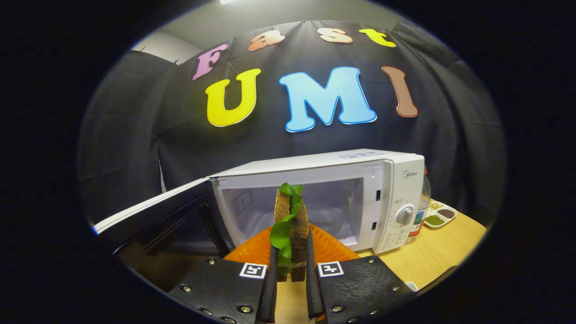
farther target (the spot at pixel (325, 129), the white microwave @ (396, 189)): the spot at pixel (325, 129)
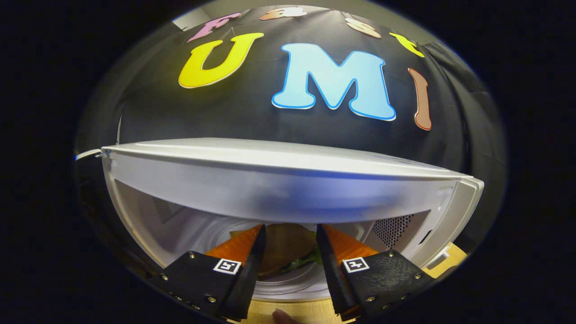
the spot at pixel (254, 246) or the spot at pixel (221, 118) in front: the spot at pixel (254, 246)
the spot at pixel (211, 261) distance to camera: 6cm
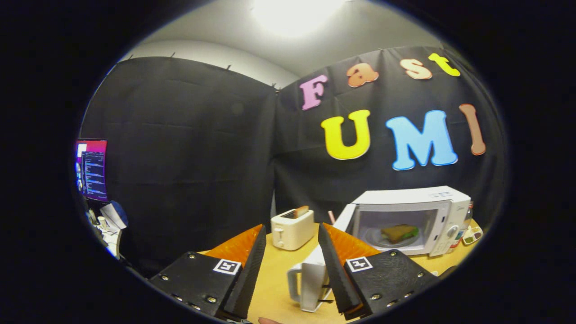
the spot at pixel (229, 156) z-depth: 90cm
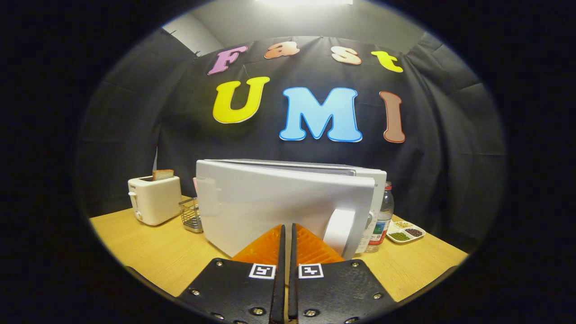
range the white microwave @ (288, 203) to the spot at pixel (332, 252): 8cm
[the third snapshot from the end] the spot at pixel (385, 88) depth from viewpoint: 31cm
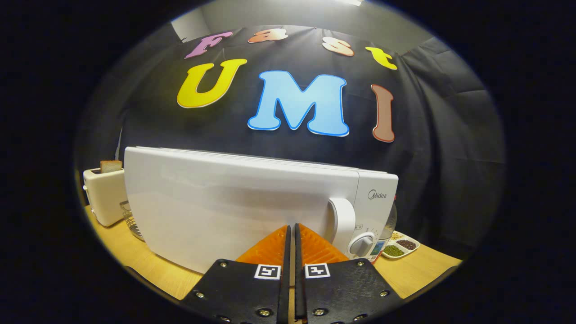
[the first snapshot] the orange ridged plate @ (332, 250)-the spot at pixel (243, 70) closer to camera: the orange ridged plate @ (332, 250)
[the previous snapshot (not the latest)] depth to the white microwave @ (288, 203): 15cm
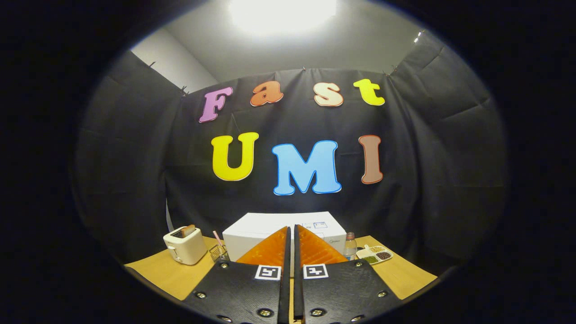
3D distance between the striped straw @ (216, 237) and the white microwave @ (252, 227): 24cm
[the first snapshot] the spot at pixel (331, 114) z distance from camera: 49cm
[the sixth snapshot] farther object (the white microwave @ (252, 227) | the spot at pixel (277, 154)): the spot at pixel (277, 154)
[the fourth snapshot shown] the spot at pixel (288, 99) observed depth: 59cm
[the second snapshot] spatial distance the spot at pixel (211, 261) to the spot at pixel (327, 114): 38cm
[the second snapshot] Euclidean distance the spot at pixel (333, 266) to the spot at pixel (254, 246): 7cm
